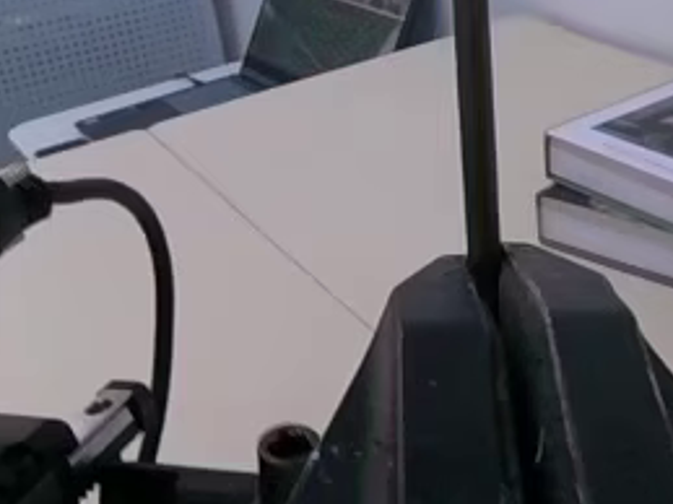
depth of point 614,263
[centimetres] about 53.1 cm
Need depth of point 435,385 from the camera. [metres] about 0.072 m
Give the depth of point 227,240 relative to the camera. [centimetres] about 60.9 cm
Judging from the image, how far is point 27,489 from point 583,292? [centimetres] about 14.9 cm
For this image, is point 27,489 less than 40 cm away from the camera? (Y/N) Y
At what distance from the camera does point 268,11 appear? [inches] about 47.0 in
